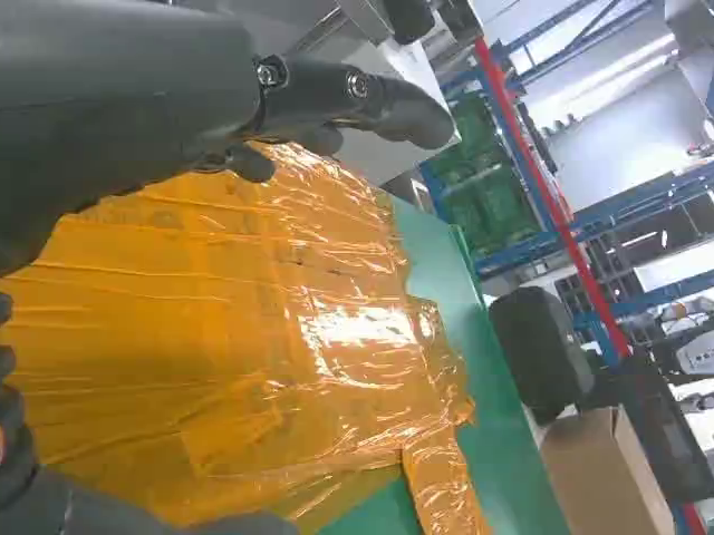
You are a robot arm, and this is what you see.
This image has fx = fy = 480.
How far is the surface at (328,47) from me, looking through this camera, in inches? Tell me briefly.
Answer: In camera coordinates, the surface at (328,47) has a depth of 37.6 in.
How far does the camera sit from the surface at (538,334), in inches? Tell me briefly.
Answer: In this image, the depth of the surface at (538,334) is roughly 32.2 in.
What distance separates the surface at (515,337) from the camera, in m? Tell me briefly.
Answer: Along the camera's viewing axis, the surface at (515,337) is 0.832 m out.
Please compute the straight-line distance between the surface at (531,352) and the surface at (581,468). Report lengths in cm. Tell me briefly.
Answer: Measured point to point, the surface at (531,352) and the surface at (581,468) are 19.1 cm apart.
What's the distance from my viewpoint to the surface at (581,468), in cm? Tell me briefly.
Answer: Looking through the camera, the surface at (581,468) is about 72.5 cm away.
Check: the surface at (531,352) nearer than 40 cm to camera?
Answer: Nope.
